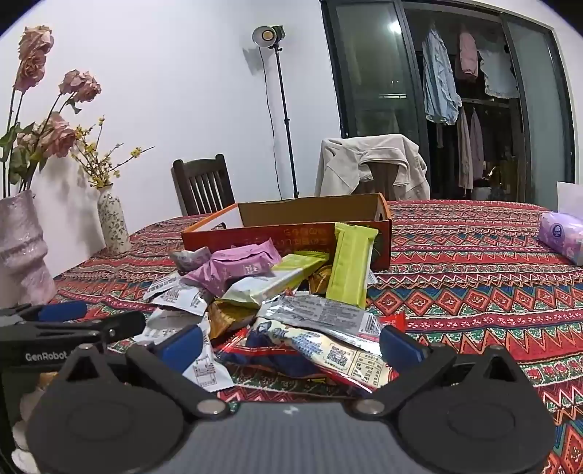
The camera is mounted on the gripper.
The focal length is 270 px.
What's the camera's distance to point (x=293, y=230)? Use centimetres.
About 36.7cm
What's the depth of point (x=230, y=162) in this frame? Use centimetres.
About 142.9cm
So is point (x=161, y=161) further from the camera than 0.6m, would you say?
Yes
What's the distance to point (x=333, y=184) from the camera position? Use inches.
About 50.2in
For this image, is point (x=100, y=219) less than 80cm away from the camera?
Yes
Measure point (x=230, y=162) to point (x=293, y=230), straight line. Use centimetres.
About 123.5cm
